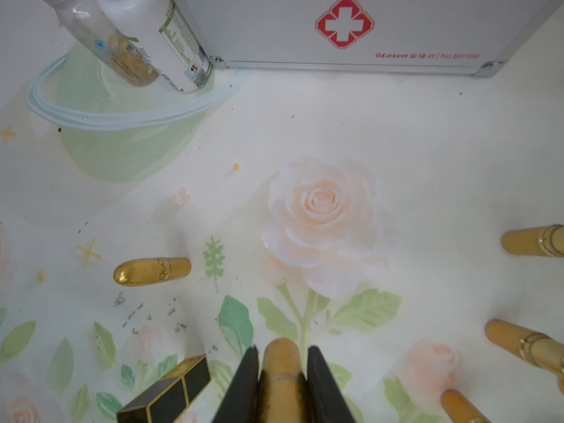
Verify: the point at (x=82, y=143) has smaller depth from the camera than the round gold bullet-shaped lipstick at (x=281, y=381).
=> No
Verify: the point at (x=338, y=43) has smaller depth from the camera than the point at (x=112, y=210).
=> Yes
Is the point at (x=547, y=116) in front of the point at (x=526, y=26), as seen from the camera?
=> No
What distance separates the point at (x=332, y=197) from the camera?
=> 21.3 cm
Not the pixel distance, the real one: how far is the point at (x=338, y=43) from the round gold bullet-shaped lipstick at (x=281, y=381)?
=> 22.0 cm
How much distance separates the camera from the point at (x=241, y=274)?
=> 21.8 cm
